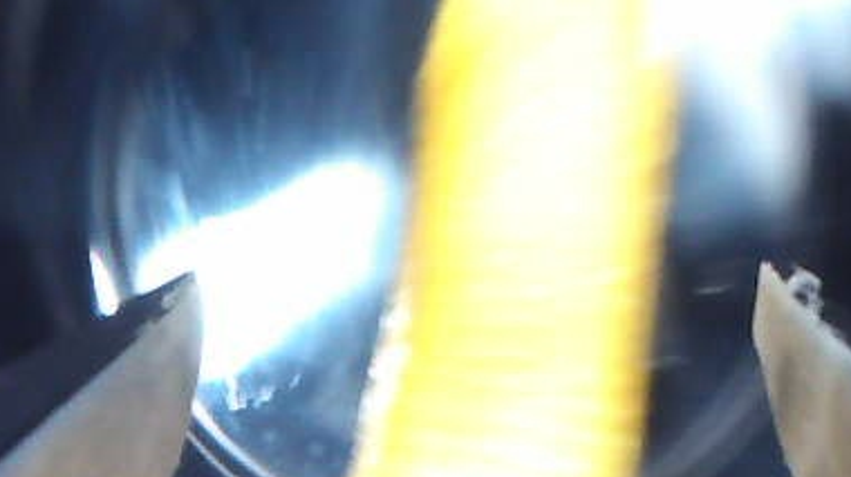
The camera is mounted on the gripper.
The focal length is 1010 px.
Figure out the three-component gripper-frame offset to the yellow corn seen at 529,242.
Right 0.4 cm, up 0.1 cm, forward 1.2 cm
